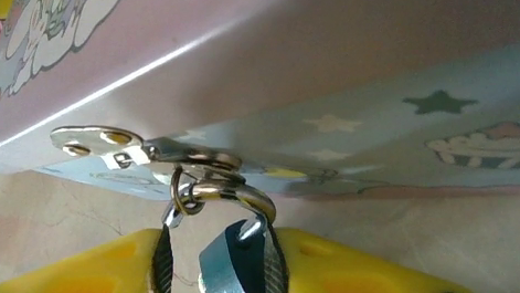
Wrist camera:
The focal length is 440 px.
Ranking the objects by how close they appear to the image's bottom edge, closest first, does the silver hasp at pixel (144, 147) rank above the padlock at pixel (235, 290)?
no
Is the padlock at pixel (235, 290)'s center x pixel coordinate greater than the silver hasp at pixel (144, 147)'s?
yes
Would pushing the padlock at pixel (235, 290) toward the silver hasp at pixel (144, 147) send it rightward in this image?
no
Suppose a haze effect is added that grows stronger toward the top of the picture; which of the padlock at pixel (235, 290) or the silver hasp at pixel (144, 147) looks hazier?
the silver hasp
